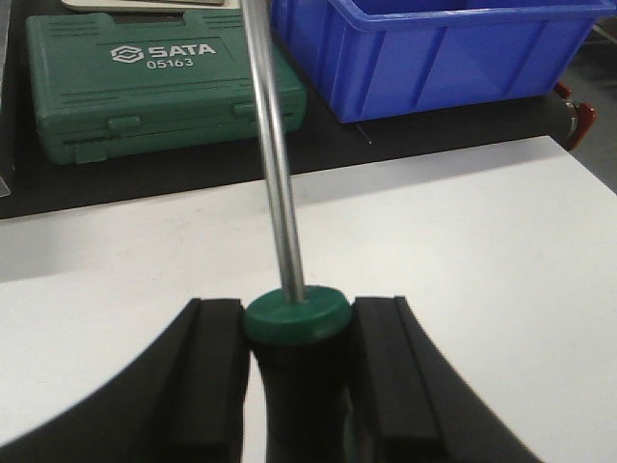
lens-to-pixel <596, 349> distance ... 55.5 cm
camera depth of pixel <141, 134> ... 60.2 cm
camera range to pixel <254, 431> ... 44.3 cm
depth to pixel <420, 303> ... 56.9 cm
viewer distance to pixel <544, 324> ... 57.1 cm
